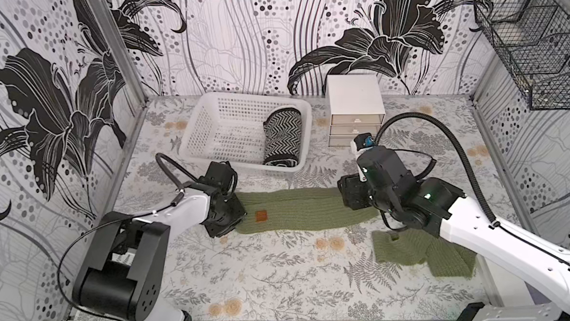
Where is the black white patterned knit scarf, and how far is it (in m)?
(283, 125), 1.029 m
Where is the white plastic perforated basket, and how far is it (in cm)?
(220, 130), 113.3 cm
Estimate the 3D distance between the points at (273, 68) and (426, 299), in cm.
79.7
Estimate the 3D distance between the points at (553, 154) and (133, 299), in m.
1.018
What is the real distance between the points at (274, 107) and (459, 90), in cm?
67.4
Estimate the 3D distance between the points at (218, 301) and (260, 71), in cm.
70.5
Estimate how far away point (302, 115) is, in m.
1.092
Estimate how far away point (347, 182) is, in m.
0.707
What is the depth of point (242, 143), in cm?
110.0
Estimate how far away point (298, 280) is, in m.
0.847
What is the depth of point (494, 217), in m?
0.506
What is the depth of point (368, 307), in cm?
80.8
